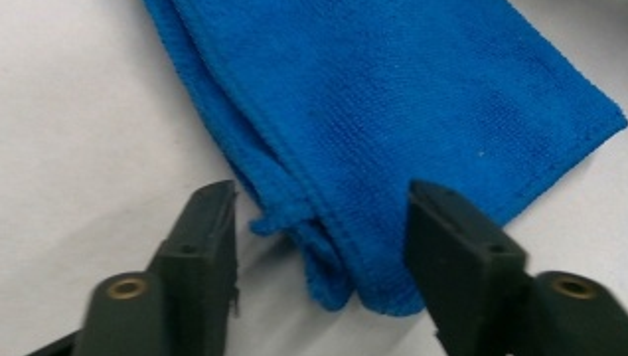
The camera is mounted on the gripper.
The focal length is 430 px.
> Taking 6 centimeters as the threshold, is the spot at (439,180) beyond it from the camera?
Yes
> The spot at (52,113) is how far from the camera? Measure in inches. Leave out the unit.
5.1
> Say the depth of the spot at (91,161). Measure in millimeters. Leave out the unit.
125
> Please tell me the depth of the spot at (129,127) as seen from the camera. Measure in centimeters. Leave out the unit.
13.4
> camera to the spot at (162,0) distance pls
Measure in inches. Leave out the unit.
5.2
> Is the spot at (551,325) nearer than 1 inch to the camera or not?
No
